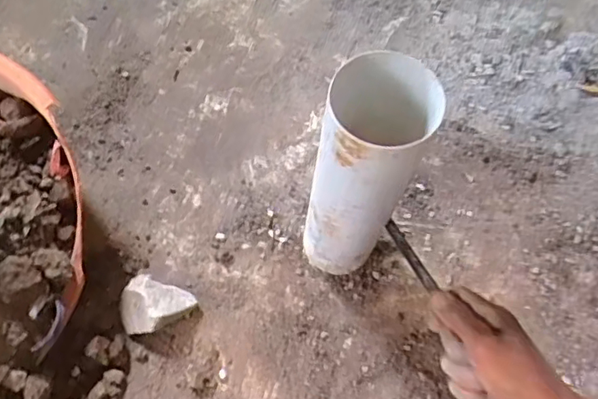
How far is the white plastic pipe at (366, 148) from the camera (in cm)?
52.3
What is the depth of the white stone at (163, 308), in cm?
64.1
